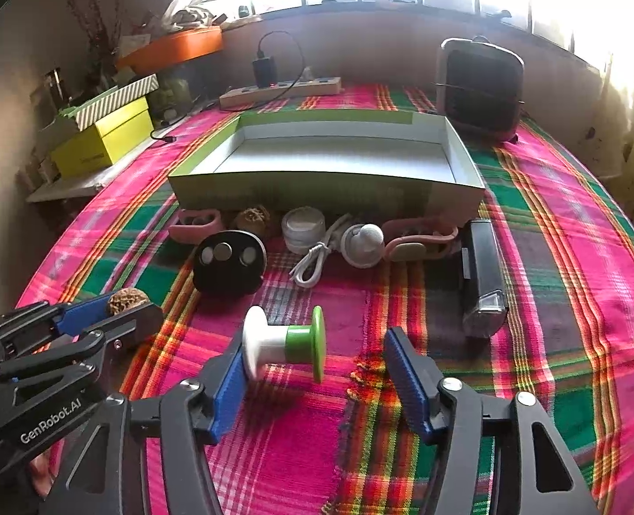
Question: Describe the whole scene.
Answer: A table covered with a bright plaid cloth holds a row of small items in front of an open, empty box. Dark gripper arms with blue pads reach in from the bottom and left, near a white and green spool-shaped object. Behind the table are a power strip, some boxes and a bright window.

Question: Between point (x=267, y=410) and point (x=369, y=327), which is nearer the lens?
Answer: Point (x=267, y=410) is the nearer one.

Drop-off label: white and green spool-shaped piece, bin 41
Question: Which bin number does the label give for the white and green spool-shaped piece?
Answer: The label gives bin 41.

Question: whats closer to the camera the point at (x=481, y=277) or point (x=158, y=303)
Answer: The point at (x=481, y=277), by the look of it.

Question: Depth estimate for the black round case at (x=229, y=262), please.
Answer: I'd say 14.6 cm.

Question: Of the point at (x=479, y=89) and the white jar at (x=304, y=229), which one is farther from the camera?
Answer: Probably the point at (x=479, y=89).

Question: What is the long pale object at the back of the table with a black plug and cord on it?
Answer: It looks like a power strip with a black adapter plugged into it.

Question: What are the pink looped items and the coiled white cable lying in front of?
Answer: They are lying in front of the open shallow box.

